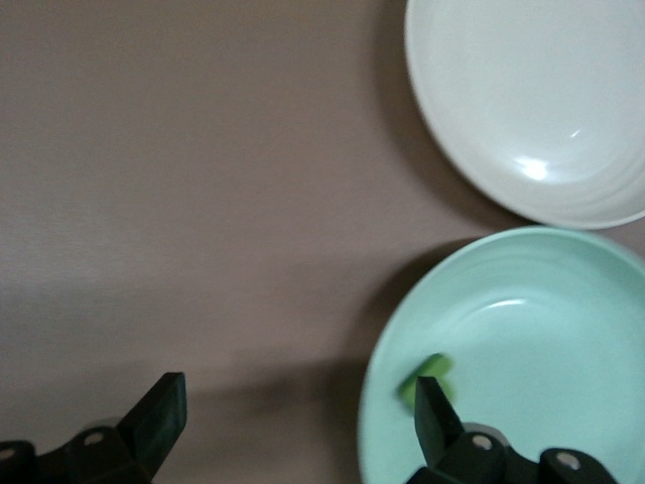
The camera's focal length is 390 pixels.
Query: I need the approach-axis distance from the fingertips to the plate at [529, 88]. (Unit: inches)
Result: About 3.8 inches.
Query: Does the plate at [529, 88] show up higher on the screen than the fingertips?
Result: Yes.
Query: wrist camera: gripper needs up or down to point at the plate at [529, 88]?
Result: Up.
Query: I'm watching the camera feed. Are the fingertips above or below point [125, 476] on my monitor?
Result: Above.
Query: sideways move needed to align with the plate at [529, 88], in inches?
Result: Right: 5.5 inches.
